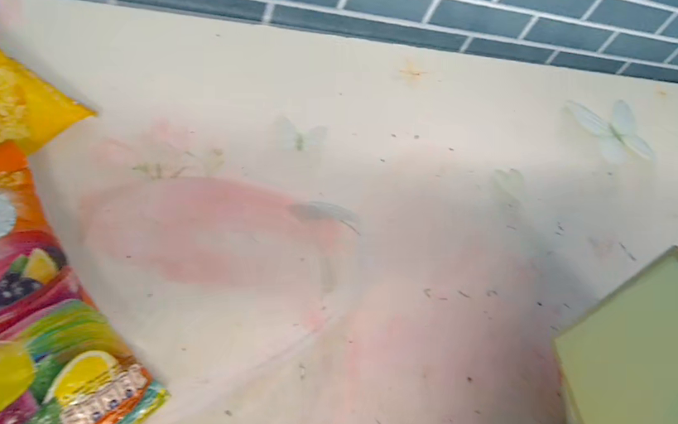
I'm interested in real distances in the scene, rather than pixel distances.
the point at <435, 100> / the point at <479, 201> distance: 10.4 cm
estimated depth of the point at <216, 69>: 44.3 cm
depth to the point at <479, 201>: 47.0 cm
